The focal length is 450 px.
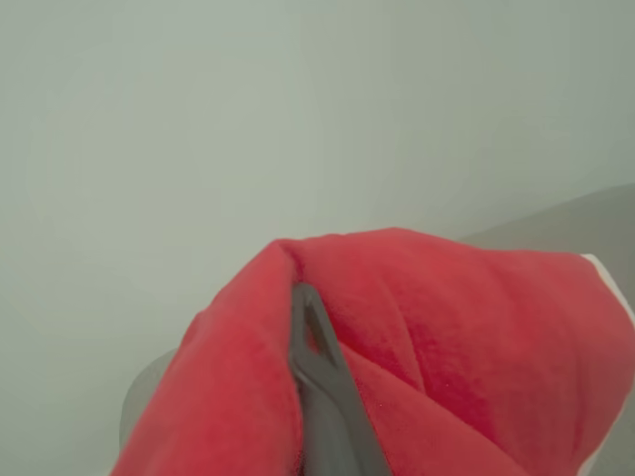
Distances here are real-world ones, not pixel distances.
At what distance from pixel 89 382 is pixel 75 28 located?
556 mm

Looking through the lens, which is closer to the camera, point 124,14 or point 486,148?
point 124,14

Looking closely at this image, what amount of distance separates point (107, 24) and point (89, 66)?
66 mm

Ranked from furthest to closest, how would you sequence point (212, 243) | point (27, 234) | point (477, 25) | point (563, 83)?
1. point (563, 83)
2. point (477, 25)
3. point (212, 243)
4. point (27, 234)

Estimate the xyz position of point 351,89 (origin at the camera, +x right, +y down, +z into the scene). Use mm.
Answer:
(58, -265, 818)

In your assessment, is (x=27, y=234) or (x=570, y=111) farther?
(x=570, y=111)

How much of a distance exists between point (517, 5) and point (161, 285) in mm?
890

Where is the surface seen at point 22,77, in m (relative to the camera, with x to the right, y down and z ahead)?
(-0.413, -0.226, 0.597)

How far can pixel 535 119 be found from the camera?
1048 millimetres

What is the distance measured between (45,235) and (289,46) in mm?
492

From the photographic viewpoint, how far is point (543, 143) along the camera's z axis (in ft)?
3.547

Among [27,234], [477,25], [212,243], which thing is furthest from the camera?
[477,25]

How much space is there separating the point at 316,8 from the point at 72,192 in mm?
492

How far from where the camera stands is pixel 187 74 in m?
0.690

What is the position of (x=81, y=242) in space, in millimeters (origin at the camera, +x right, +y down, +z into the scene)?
(-371, 6, 672)

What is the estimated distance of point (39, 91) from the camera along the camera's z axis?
609 millimetres

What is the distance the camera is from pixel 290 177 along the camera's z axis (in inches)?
31.71

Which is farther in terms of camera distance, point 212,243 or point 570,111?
point 570,111

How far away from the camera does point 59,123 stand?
628 mm

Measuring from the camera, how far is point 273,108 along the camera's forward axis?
76.3 cm

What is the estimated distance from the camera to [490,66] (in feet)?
3.125

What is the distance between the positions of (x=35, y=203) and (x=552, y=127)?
107.8cm

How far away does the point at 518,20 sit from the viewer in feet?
3.147
